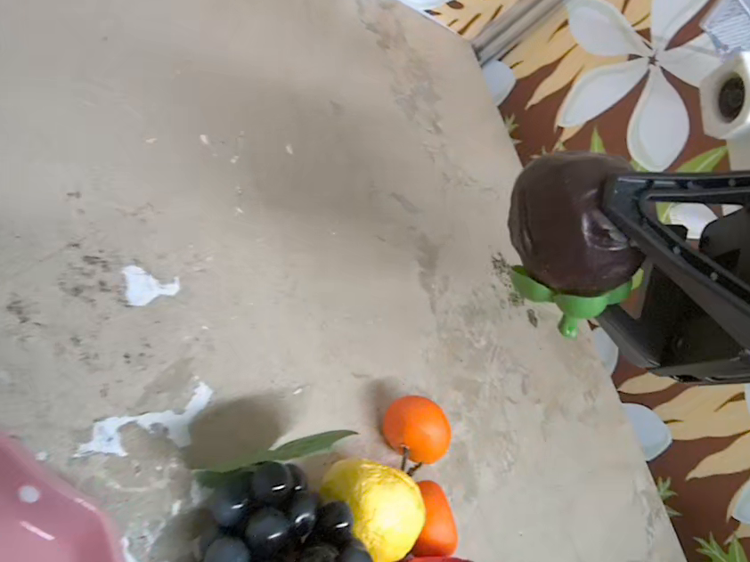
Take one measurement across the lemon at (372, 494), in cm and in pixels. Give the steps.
Real span ≈ 5.3 cm
Edge pixels: (346, 460), (412, 547)
Span in pixels = √((412 − 346)² + (547 − 460)²) = 109 px
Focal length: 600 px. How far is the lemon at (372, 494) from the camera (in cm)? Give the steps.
Distance = focal length × real span ÷ span in pixels = 600 × 5.3 ÷ 109 = 29.2 cm
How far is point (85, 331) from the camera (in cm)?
27.3
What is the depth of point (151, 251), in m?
0.316
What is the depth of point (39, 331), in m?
0.259
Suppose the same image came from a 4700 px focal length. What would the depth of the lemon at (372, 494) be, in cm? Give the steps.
Distance = focal length × real span ÷ span in pixels = 4700 × 5.3 ÷ 109 = 228.5 cm
